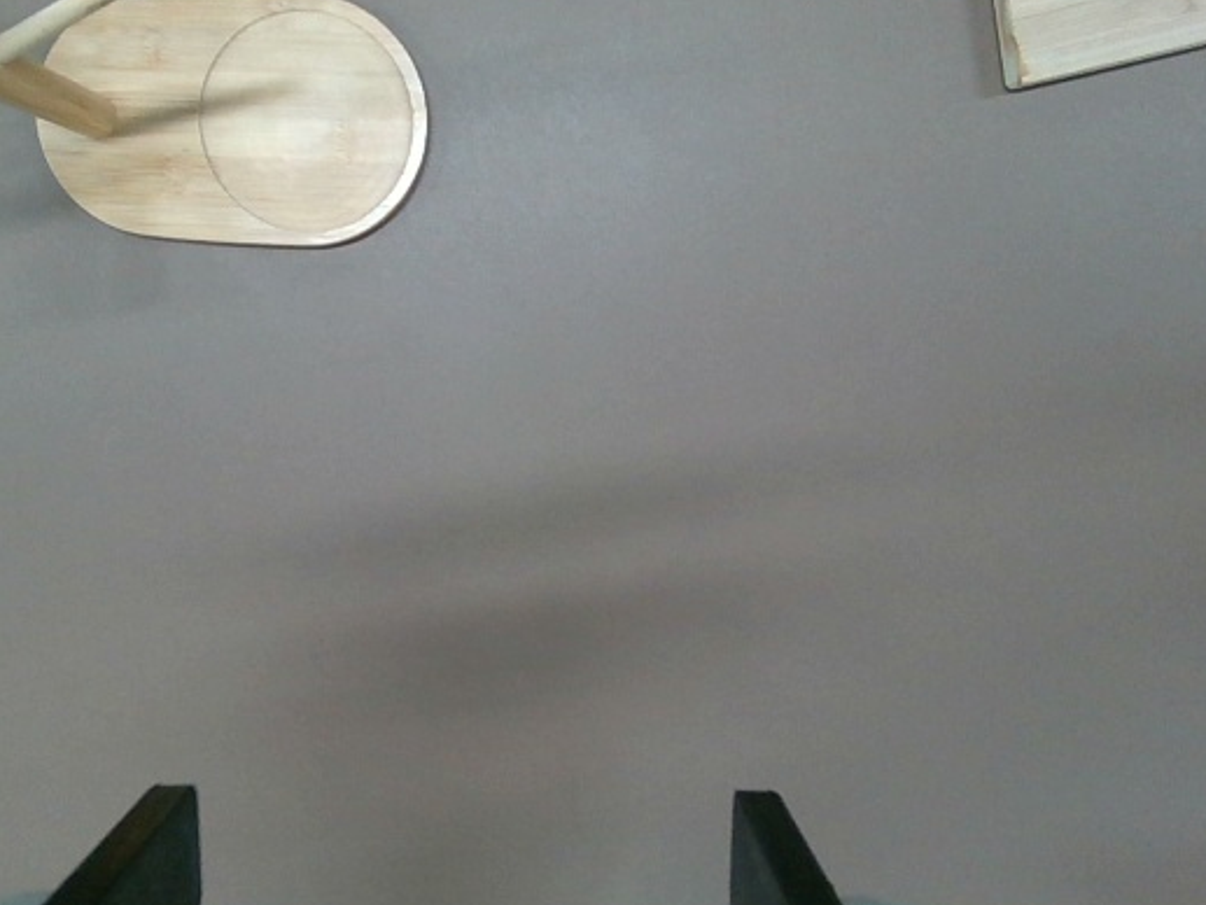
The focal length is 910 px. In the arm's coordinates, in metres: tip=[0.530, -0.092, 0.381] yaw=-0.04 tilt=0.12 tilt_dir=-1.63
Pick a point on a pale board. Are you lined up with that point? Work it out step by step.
Pale board: pixel (271, 106)
Where the gripper would land: (509, 436)
Error right in the image ≈ -0.129 m
Error up in the image ≈ 0.190 m
Image right, in the arm's axes = (cos(yaw), sin(yaw)) = (cos(-0.04), sin(-0.04)) = (0.999, -0.040)
Image up, in the arm's axes = (-sin(yaw), cos(yaw)) = (0.040, 0.999)
Move = error right * image right + error up * image up = -0.129 * (0.999, -0.040) + 0.190 * (0.040, 0.999) = (-0.121, 0.195) m
New position = tip + move = (0.530, -0.092) + (-0.121, 0.195) = (0.409, 0.103) m
Length of the move = sqrt((-0.121)^2 + 0.195^2) = 0.229 m
Lined up (within 0.02 m)? 0.229 >= 0.02, so no
